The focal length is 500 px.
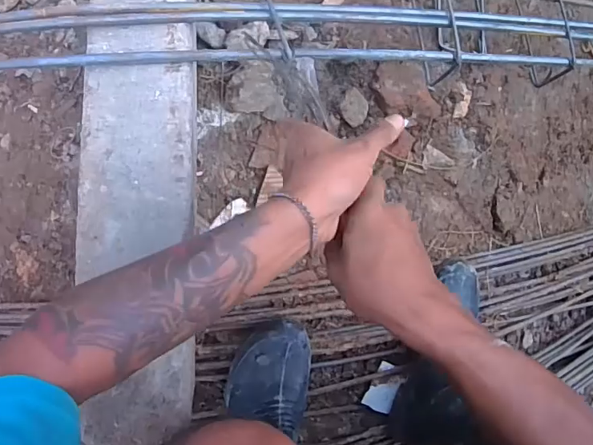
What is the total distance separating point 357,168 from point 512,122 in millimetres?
535

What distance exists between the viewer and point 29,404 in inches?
8.94

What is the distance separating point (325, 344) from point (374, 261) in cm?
34.0

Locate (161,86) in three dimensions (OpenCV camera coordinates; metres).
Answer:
(-0.117, -0.119, 0.411)

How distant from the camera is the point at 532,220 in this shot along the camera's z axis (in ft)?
2.584

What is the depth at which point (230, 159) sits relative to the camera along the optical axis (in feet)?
2.192

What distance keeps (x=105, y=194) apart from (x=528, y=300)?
63.9cm

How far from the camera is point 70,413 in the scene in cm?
25.0

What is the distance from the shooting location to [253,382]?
0.585 meters

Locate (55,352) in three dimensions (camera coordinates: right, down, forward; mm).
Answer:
(-135, 82, 259)

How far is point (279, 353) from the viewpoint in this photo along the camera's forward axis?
591 mm

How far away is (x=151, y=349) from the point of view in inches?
11.65

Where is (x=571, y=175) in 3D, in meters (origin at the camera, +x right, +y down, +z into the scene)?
(0.522, -0.061, 0.822)

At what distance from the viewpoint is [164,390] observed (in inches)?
15.91

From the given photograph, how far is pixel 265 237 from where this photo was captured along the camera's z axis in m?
0.314
